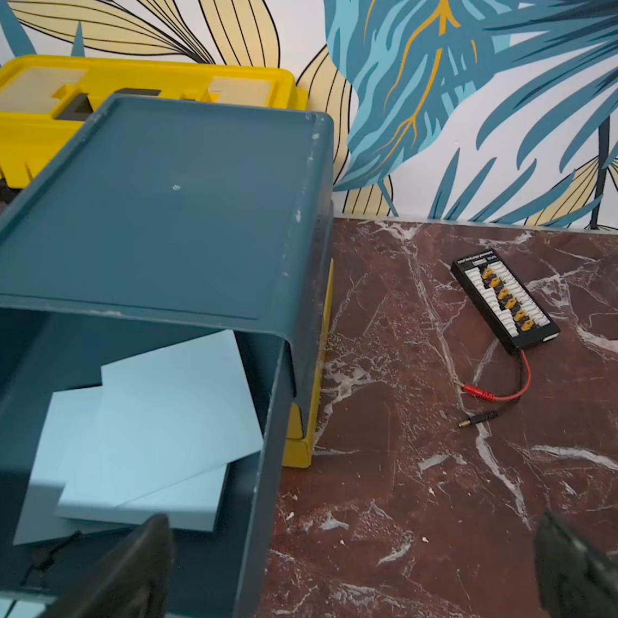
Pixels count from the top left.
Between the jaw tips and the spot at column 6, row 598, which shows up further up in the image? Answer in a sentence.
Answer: The jaw tips are further up in the image.
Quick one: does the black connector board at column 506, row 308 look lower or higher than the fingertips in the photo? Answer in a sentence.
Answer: In the photo, the black connector board at column 506, row 308 appears higher than the fingertips.
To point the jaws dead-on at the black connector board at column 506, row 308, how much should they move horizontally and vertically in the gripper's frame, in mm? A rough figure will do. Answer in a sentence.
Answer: It's 193 mm to the right and 107 mm down in the gripper's frame.
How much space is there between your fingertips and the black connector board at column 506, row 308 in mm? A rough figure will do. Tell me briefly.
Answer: 426 mm in a straight line.
